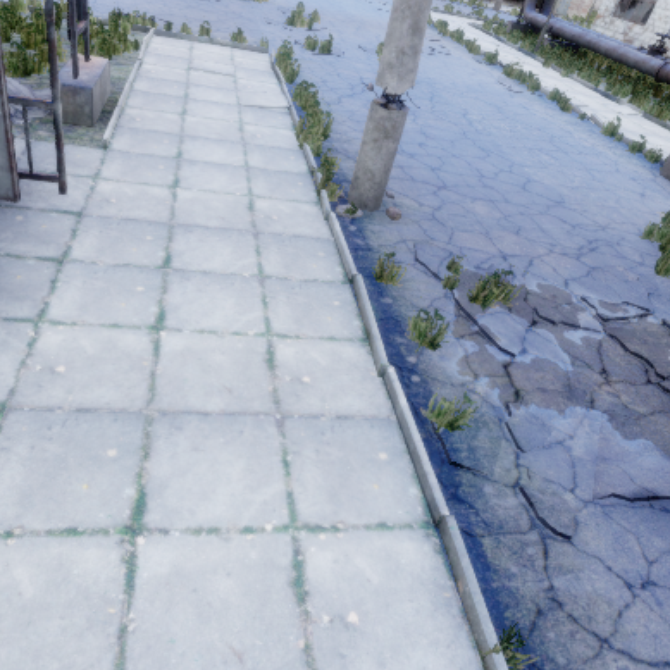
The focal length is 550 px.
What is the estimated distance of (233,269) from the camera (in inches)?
233

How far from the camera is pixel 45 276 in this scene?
5.11 m

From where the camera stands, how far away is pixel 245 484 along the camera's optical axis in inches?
151

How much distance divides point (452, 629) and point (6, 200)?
5899mm

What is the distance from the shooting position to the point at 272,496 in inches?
150

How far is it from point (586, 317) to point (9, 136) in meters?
6.71

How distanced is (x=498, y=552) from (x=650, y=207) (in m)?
9.11

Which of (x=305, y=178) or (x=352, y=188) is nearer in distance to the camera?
(x=352, y=188)

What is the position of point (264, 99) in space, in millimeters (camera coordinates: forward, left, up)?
(10884, 1453, 4790)

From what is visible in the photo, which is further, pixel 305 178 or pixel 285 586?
pixel 305 178

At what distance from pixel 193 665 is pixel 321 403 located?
2.15 meters

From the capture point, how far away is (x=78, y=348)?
4.47 meters

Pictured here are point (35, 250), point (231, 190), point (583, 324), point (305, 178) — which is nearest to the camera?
point (35, 250)

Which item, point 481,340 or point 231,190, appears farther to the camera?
point 231,190

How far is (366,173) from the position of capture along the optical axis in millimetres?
7515

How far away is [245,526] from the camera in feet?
11.8

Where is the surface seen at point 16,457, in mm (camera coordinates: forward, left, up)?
(3584, 2130, -808)

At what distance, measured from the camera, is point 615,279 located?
25.2 ft

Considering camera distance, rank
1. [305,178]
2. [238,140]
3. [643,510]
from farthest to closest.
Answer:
[238,140]
[305,178]
[643,510]

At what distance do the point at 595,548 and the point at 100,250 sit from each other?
17.0 feet

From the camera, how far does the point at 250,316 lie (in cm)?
534

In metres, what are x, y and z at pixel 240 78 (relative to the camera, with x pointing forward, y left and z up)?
(11.95, 2.14, 5.74)

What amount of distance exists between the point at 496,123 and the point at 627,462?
35.1 ft
